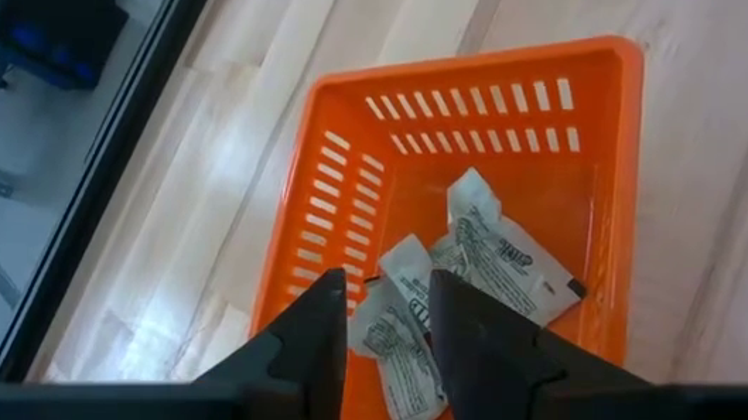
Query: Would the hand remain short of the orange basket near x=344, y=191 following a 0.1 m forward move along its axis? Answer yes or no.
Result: No
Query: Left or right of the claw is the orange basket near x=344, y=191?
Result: Left
